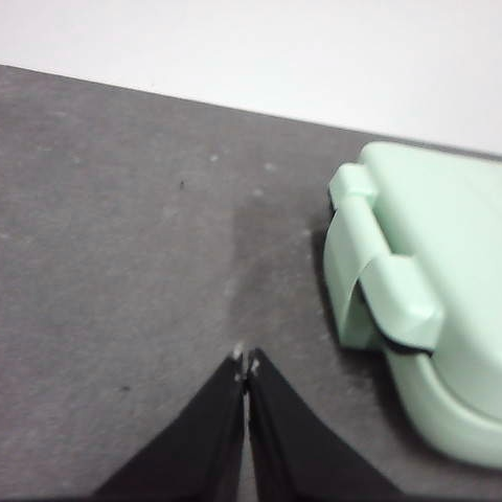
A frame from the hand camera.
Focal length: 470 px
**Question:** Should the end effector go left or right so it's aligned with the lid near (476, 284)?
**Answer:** Right, no doubt.

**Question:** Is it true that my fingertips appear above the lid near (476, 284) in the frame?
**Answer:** No.

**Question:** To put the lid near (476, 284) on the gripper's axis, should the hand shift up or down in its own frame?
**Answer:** It's down in the gripper's frame.

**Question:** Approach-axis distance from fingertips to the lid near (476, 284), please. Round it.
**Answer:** Around 4in to go.

